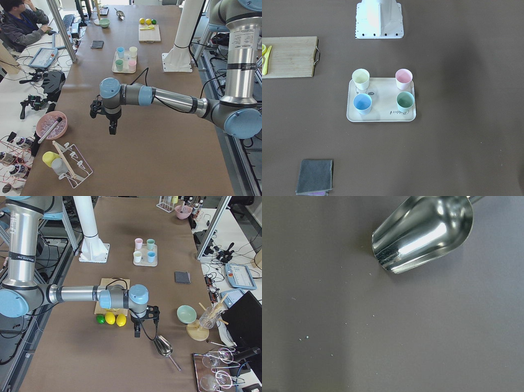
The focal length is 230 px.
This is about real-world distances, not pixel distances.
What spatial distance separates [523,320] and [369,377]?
0.254 metres

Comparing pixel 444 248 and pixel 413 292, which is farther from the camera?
pixel 413 292

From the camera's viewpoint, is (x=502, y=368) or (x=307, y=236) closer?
(x=307, y=236)

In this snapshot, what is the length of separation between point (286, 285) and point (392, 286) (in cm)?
15.7

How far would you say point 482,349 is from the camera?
1.178 feet

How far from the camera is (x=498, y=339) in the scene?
1.183ft

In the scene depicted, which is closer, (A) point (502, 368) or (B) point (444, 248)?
(B) point (444, 248)

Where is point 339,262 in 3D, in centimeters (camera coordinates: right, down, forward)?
(-8.0, -4.8, 34.3)

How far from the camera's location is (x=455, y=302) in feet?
1.168

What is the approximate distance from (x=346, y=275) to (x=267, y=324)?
0.136 m

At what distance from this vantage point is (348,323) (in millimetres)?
345

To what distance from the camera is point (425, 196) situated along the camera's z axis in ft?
1.035

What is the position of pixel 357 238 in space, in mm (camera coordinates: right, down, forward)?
(-54, -84, 345)

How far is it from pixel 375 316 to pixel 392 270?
0.074 m

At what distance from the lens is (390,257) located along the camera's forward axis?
13.04 inches

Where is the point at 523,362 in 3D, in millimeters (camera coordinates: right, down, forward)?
(204, 108, 364)

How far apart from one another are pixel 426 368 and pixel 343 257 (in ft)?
0.687

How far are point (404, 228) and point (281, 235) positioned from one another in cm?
18.2

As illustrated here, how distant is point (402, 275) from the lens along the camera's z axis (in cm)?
35.0

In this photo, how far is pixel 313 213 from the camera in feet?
1.115

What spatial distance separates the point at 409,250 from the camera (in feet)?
1.070
